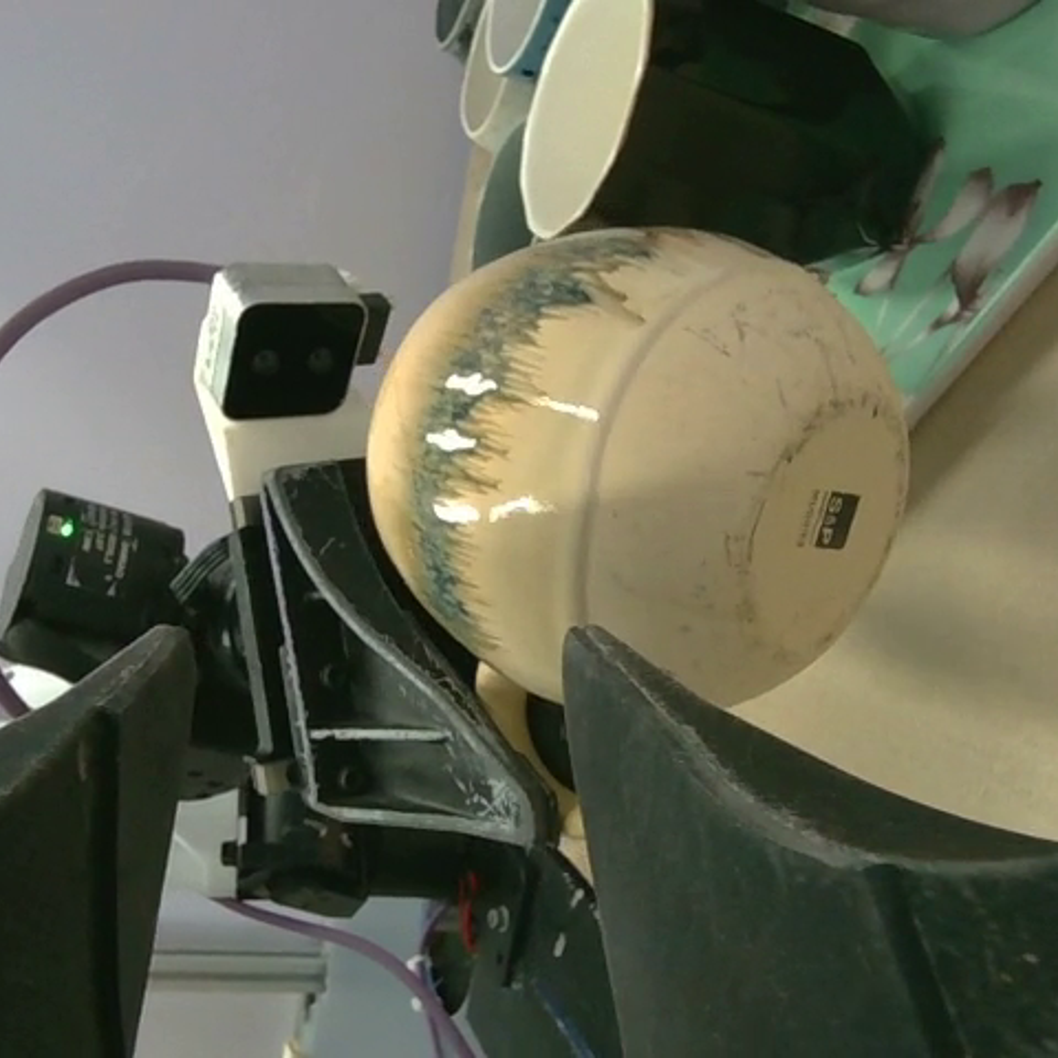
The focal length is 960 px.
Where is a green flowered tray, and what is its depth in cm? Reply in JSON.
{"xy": [1054, 98], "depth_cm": 26.2}
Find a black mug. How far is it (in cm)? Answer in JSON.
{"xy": [717, 122], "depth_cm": 27.1}
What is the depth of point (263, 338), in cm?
27.5
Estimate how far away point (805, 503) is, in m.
0.165
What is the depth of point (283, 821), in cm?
52.8
